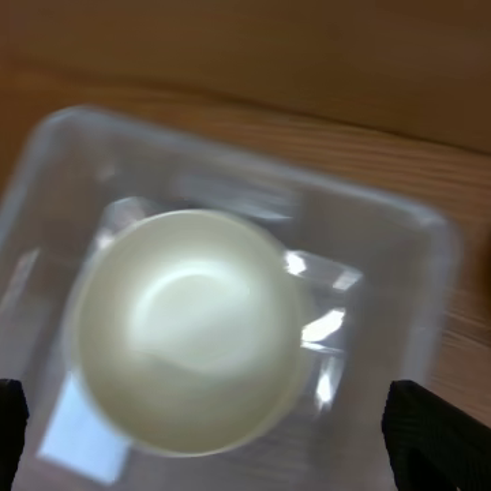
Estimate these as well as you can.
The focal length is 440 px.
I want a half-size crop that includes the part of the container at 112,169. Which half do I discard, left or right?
Right
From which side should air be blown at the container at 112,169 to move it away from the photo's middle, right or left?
Right
